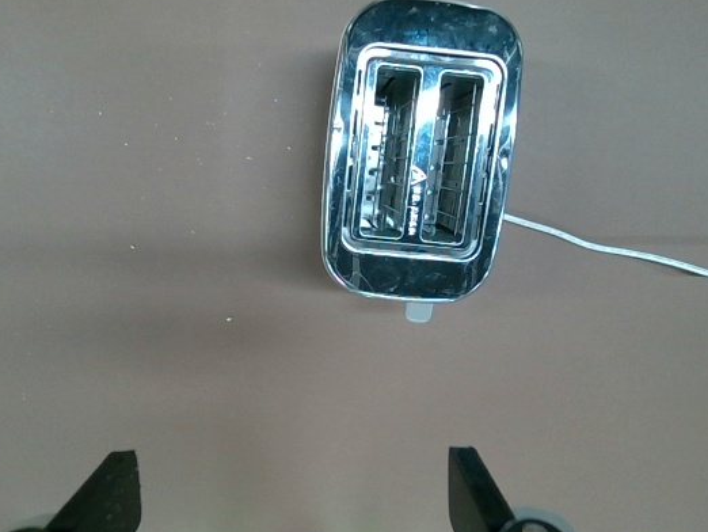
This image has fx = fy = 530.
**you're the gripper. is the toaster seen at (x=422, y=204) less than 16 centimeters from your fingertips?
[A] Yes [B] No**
B

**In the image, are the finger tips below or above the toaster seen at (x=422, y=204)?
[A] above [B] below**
B

